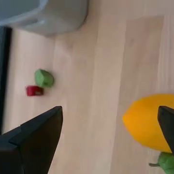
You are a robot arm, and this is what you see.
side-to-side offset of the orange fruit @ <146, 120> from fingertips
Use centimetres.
With respect to the gripper tips, the lateral displacement of the orange fruit @ <146, 120> is 3.6 cm right.

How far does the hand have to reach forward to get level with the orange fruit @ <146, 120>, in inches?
The forward distance from the fingertips along the gripper's axis to the orange fruit @ <146, 120> is 1.2 in.

